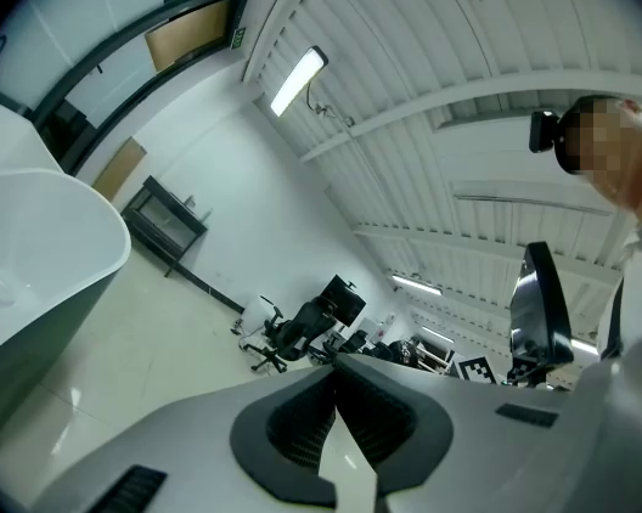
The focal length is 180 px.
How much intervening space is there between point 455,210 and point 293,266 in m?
2.71

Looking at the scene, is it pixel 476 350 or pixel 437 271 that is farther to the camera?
pixel 476 350

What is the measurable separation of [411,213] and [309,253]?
193.4 centimetres

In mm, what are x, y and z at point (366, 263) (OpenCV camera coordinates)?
(1091, 156, 4298)

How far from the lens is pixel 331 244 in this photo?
12.180 feet

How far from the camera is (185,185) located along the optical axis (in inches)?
89.42

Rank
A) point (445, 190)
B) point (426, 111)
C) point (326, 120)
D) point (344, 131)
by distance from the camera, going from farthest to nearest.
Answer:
point (326, 120)
point (344, 131)
point (445, 190)
point (426, 111)

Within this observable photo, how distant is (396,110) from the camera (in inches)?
52.37

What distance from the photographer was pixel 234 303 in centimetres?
292.7

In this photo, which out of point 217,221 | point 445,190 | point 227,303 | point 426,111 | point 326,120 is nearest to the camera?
point 426,111

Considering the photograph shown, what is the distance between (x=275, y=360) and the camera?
197.4 centimetres

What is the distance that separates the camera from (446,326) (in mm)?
4289

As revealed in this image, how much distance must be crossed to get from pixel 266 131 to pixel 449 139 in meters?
2.67

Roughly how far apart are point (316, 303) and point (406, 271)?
2.96 m

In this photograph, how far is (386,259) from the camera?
434.9 centimetres

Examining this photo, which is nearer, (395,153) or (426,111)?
(426,111)

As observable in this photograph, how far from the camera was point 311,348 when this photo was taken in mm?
3405

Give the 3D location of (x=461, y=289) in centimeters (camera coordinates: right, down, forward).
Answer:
(277.6, 63.7, 302.2)

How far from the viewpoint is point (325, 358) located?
10.886 feet

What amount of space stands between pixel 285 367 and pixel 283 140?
349.4 cm

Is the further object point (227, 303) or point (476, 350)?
point (476, 350)

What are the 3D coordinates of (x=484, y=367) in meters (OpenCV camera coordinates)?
(0.232, 0.157, 0.178)

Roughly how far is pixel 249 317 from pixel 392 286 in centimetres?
393.8
